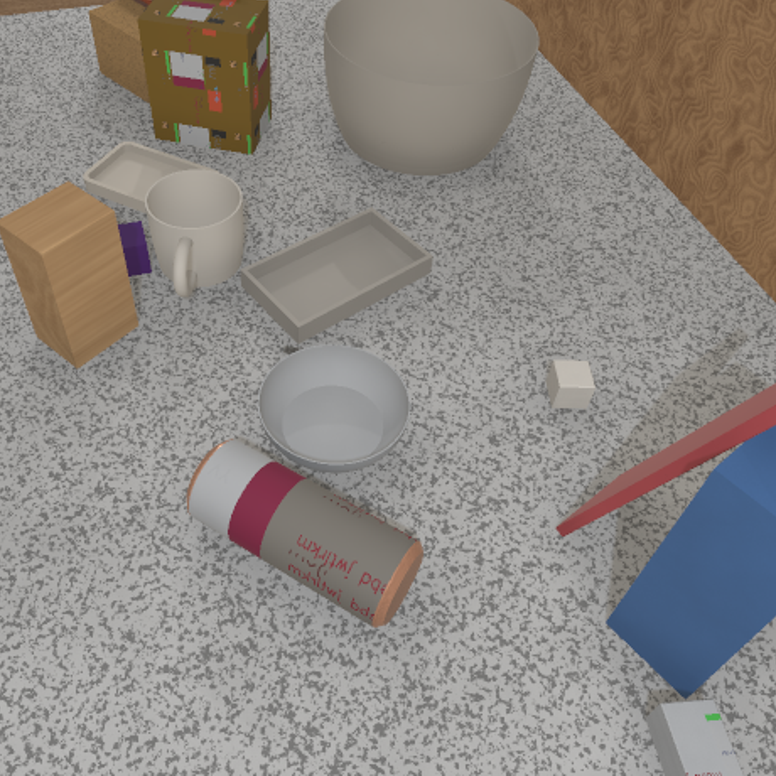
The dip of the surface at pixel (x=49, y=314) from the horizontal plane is 90°.
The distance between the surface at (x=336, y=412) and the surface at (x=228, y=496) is 11.8 cm.
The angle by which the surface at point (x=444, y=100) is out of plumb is 2°.
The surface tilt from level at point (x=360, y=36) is 82°.
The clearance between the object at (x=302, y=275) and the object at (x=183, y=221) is 1.1 cm.
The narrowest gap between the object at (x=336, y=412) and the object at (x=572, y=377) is 10.6 cm.
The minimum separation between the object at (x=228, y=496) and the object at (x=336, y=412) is 1.0 cm.
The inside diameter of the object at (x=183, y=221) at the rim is 7.0 cm.
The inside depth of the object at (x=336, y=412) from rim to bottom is 2.5 cm.
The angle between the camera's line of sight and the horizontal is 50°.
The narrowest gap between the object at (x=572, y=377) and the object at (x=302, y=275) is 13.4 cm.
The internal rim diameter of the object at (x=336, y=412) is 9.6 cm.
